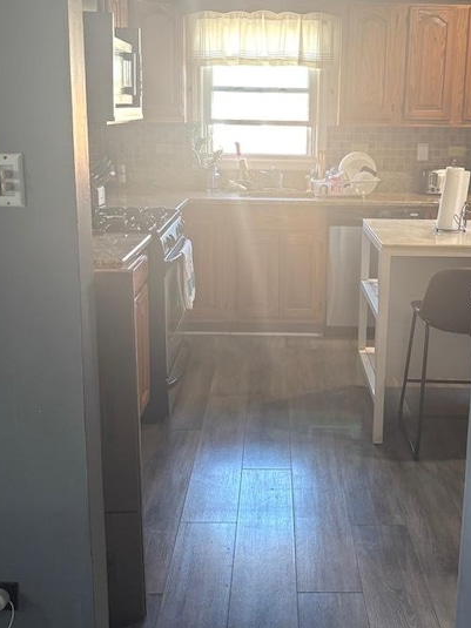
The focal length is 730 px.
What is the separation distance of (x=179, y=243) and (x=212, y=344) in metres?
1.09

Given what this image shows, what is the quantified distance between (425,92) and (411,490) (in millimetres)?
2974

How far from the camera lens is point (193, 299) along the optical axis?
441 centimetres

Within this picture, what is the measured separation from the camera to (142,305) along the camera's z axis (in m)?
3.17

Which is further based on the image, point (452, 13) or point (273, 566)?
point (452, 13)

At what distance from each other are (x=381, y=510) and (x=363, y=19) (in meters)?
3.37

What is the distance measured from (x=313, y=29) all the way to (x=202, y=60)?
0.80 metres

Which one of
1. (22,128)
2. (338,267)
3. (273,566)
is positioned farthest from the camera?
(338,267)

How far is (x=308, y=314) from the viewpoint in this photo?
479 centimetres

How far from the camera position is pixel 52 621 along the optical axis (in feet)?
6.17

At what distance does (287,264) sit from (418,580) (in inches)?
104

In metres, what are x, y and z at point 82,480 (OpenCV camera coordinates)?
(-0.36, 0.40, 1.79)

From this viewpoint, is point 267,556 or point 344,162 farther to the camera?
point 344,162

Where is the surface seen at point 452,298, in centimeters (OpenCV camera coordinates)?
(91, -6, 299)

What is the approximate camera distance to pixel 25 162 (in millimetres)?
1613

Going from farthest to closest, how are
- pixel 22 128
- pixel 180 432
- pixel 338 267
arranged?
pixel 338 267 → pixel 180 432 → pixel 22 128

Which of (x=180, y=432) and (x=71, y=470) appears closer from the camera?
(x=71, y=470)

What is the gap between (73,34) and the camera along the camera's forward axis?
158cm

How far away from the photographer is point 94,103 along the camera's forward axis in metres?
3.17

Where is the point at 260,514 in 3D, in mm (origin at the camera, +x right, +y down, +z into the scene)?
(94, 741, 2739)

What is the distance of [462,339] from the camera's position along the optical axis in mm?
3649

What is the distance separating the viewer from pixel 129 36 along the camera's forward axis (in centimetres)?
347

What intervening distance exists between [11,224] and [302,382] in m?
2.59
